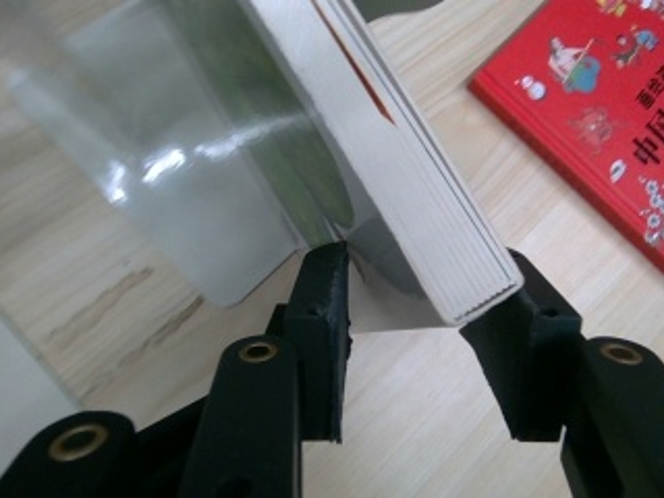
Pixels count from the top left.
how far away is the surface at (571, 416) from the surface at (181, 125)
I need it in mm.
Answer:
189 millimeters
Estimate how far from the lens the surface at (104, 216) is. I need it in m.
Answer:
0.195 meters
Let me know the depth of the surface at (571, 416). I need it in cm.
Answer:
7.1 centimeters
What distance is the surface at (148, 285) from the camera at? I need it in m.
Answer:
0.191 meters
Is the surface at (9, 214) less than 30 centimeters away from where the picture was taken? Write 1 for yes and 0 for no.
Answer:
1
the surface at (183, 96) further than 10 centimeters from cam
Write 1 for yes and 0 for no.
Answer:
1
